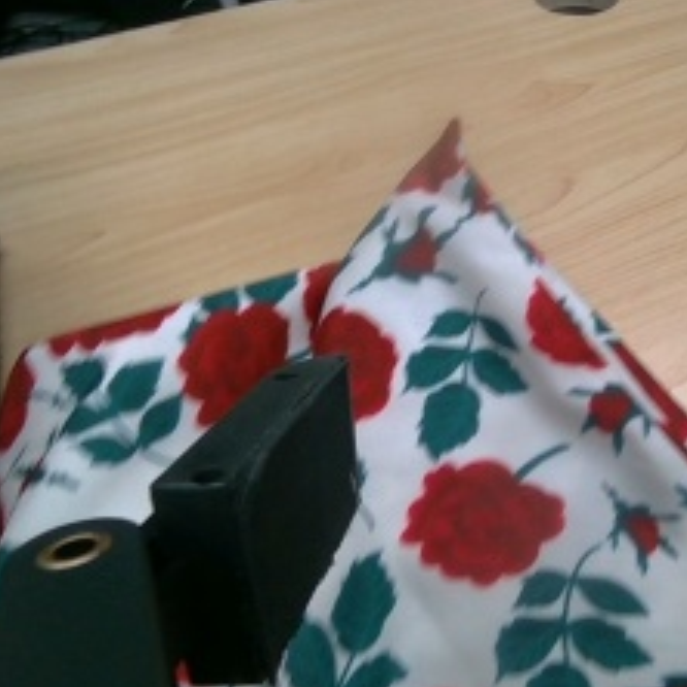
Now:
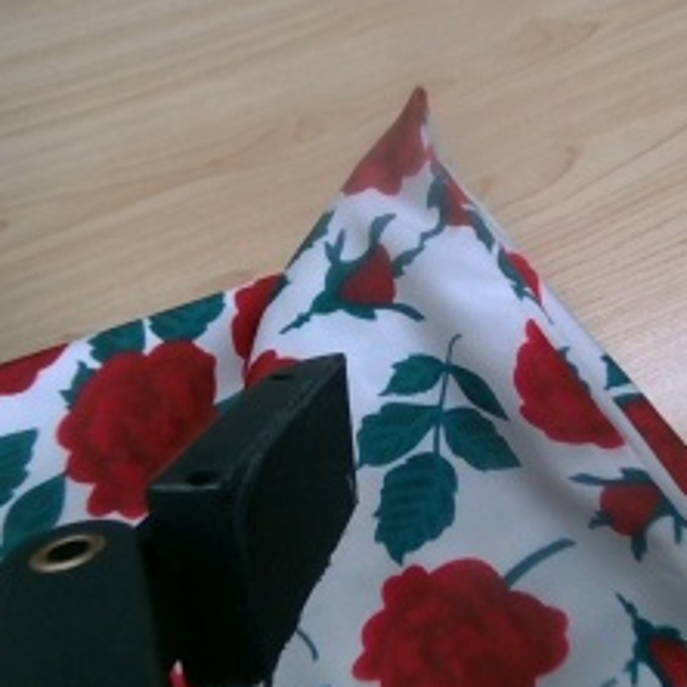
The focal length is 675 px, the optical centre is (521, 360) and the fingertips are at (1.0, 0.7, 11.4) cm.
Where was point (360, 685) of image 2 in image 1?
[406, 548]
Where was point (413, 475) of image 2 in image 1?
[446, 398]
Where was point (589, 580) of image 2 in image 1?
[580, 473]
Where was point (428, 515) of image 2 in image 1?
[458, 427]
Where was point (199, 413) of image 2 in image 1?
[275, 361]
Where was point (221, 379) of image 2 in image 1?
[292, 337]
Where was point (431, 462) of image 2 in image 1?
[460, 390]
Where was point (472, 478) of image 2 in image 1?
[491, 401]
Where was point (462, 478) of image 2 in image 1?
[484, 401]
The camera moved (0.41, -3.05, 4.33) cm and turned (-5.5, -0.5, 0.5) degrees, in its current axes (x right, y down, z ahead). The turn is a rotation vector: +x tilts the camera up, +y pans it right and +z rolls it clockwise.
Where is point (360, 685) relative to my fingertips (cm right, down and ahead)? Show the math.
Same point in image 1: (406, 548)
Lens distortion: small
Without the rotation = (406, 548) rotated by (5.5, 0.5, -0.5) degrees = (416, 481)
Shift in y = 481 - 685 = -204 px
Pixels from centre = 481 - 360 = 121 px
Depth = (focal length * move down - pixels from centre * move ahead) / shift = (675 * (-3.05) - 121 * 4.33) / (-204) = (-2058.75 - 523.93) / (-204) = -2582.68 / (-204) = 12.7 cm
Right of the camera = (x - centre x) * depth / focal length = (360 - 521) * 12.7 / 675 = -3.0 cm
Down from the camera = (y - centre y) * depth / focal length = (685 - 360) * 12.7 / 675 = 6.1 cm
Offset = (right, down, depth) - fingertips = (-3.0, 6.1, 12.7) - (1.0, 0.7, 11.4) = (-4.0, 5.4, 1.3) cm
Would the fingertips close on that exact spot? no
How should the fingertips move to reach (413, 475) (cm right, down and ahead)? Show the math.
Same point in image 1: (446, 398)
Lens distortion: small
Without the rotation = (446, 398) rotated by (5.5, 0.5, -0.5) degrees = (452, 334)
Shift in y = 334 - 475 = -141 px
Pixels from centre = 334 - 360 = -26 px
Depth = (focal length * move down - pixels from centre * move ahead) / shift = (675 * (-3.05) - (-26) * 4.33) / (-141) = (-2058.75 - (-112.58)) / (-141) = -1946.17 / (-141) = 13.8 cm
Right of the camera = (x - centre x) * depth / focal length = (413 - 521) * 13.8 / 675 = -2.2 cm
Down from the camera = (y - centre y) * depth / focal length = (475 - 360) * 13.8 / 675 = 2.4 cm
Offset = (right, down, depth) - fingertips = (-2.2, 2.4, 13.8) - (1.0, 0.7, 11.4) = (-3.2, 1.7, 2.4) cm
Would the fingertips close on that exact spot? no
